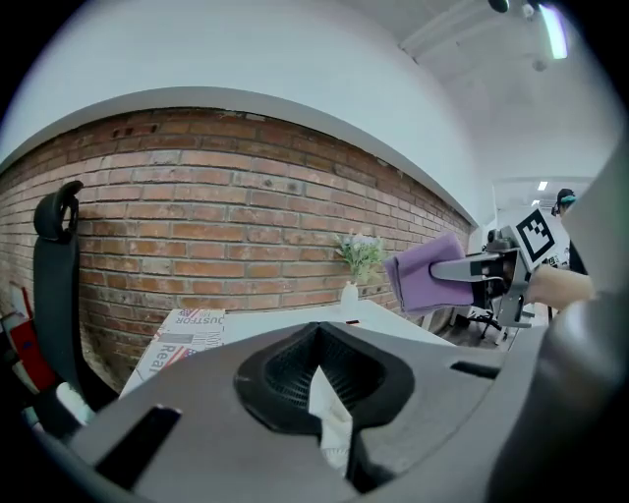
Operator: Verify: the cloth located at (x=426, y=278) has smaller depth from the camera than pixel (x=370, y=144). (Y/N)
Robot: Y.
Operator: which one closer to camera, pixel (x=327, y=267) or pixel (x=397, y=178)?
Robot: Pixel (x=327, y=267).
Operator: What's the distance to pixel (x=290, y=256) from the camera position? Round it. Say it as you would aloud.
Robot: Fifty-two centimetres.
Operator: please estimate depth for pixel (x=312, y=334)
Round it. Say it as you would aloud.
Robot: Ten centimetres.
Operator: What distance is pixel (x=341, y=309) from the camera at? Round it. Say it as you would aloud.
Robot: Fifty-three centimetres.
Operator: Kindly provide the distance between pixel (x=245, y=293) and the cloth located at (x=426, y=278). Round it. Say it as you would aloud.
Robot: Fifty centimetres.
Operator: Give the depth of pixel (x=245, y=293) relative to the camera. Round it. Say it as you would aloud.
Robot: Forty-seven centimetres.
